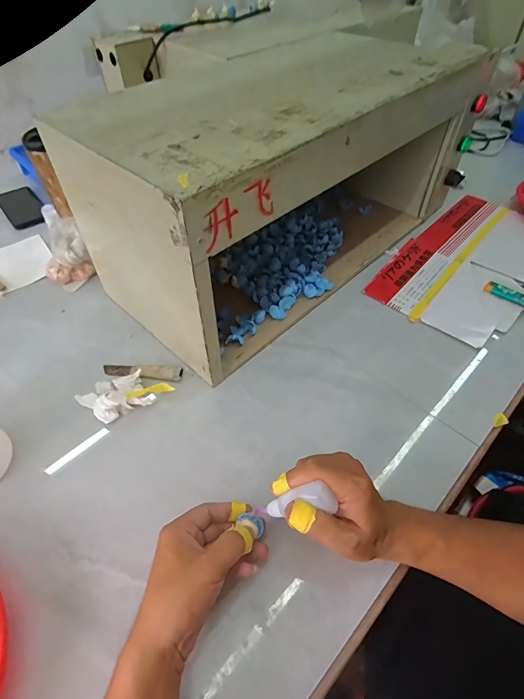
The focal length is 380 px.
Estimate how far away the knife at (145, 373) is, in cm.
55.6
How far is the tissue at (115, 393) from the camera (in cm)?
51.4
